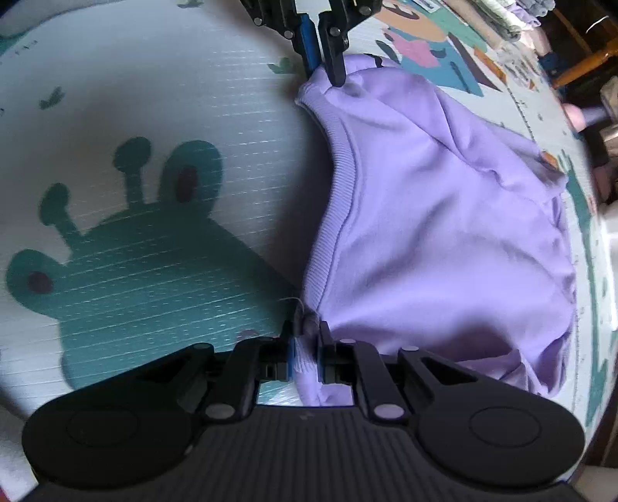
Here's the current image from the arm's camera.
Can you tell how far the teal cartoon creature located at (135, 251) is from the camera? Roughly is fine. Around 0.15 m
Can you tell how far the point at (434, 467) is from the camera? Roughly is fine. Around 0.04 m
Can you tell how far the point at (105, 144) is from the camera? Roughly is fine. Around 0.15 m
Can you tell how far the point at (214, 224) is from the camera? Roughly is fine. Around 0.17 m
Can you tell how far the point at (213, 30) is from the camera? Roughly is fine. Around 0.19 m
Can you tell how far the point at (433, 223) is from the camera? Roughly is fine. Around 0.19 m
